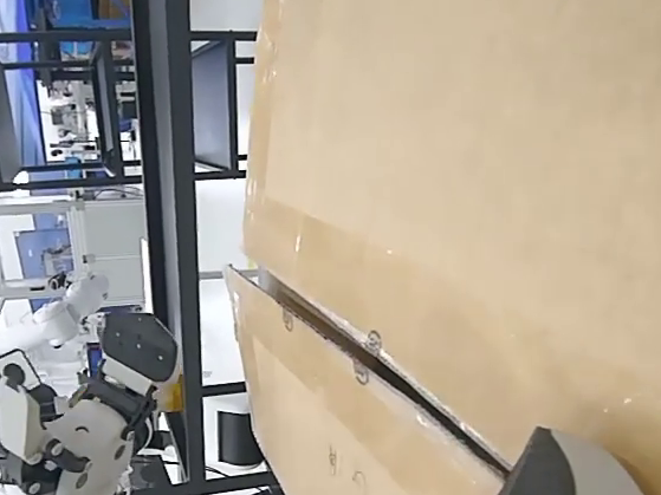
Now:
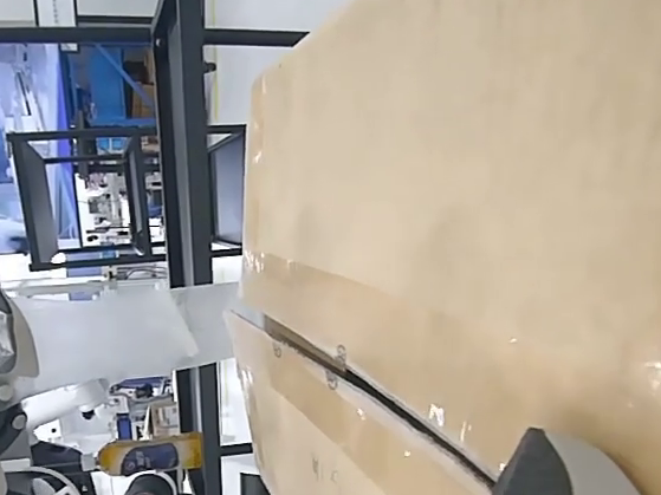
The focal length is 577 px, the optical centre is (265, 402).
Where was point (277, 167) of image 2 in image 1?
[295, 98]
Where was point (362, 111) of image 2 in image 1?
[447, 38]
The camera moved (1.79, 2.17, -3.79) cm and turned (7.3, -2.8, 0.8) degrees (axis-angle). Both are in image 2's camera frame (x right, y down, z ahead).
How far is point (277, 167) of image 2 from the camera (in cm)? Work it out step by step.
Same point in image 1: (295, 98)
Lens distortion: too large to triangulate
Estimated depth: about 25.7 cm
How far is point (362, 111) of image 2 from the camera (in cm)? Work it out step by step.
Same point in image 1: (447, 38)
Lens distortion: too large to triangulate
Estimated depth: about 17.6 cm
